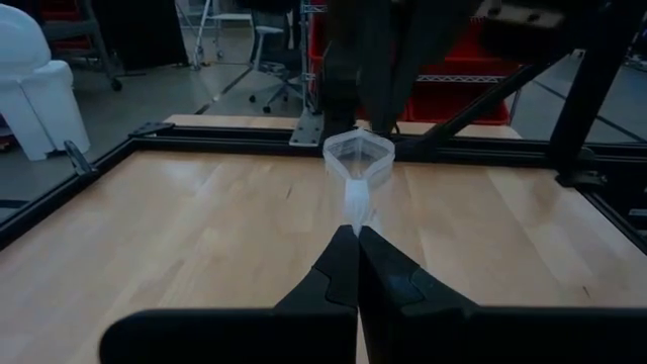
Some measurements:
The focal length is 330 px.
Is it pixel (282, 213) or pixel (266, 141) that's closer to the camera?
Answer:
pixel (282, 213)
Is it pixel (582, 223) or pixel (467, 130) that's closer to the camera?
Answer:
pixel (582, 223)
Is it pixel (180, 247) or pixel (477, 171) that's closer to the camera?
Answer:
pixel (180, 247)
At what distance from the camera does pixel (28, 198) appear in centimeters? Roughly is fine.
Answer:
182
